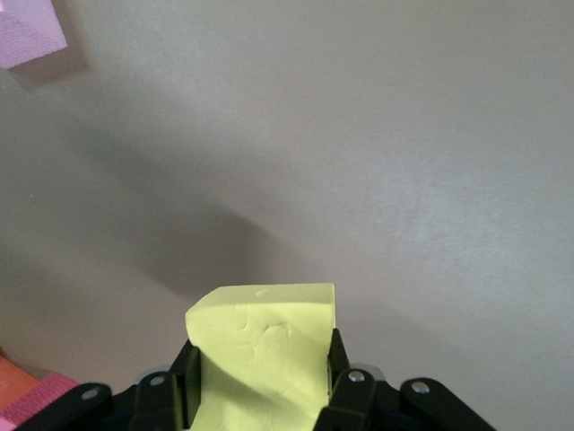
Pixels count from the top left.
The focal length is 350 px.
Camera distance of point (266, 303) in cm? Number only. 13.2
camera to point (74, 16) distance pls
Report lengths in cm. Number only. 28.2
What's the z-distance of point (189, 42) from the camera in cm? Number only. 27.9
